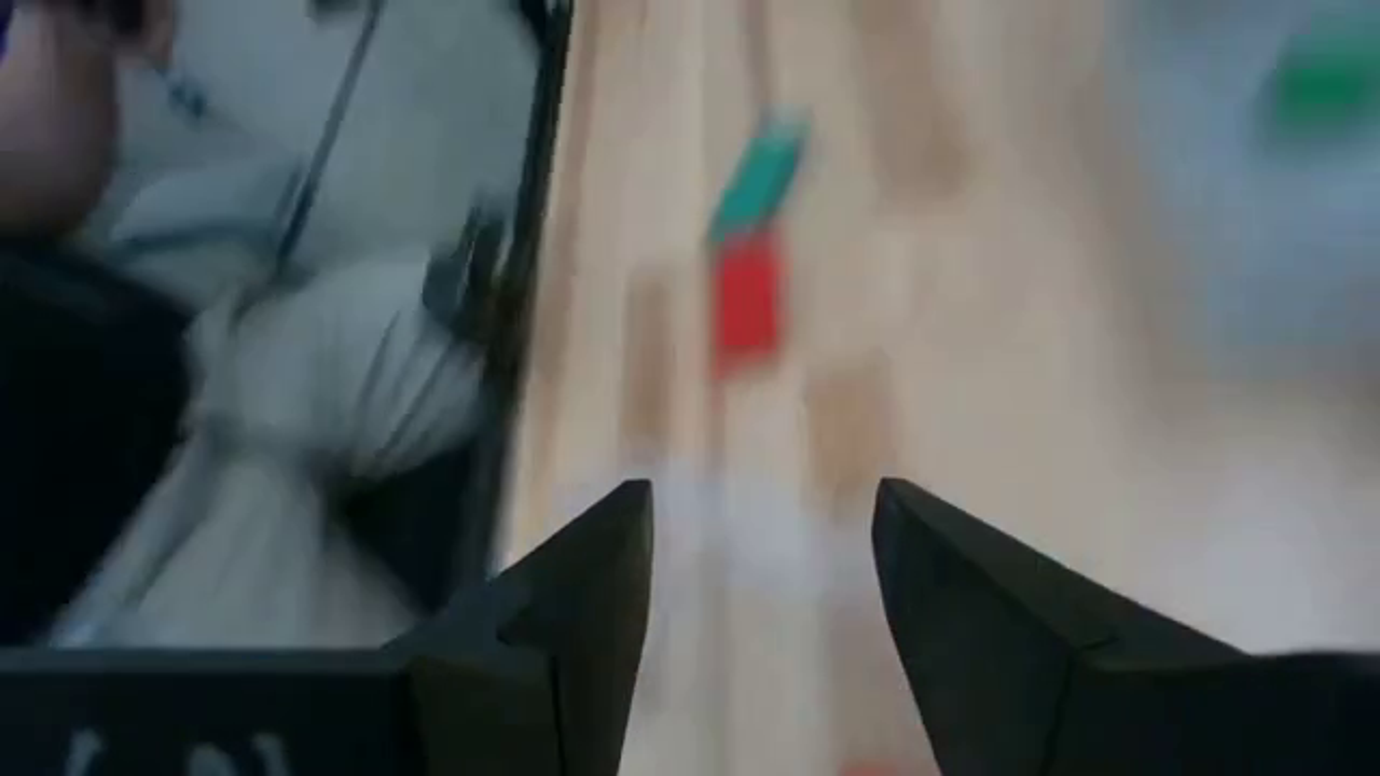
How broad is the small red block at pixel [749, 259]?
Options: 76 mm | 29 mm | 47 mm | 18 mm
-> 29 mm
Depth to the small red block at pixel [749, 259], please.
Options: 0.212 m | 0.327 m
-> 0.327 m
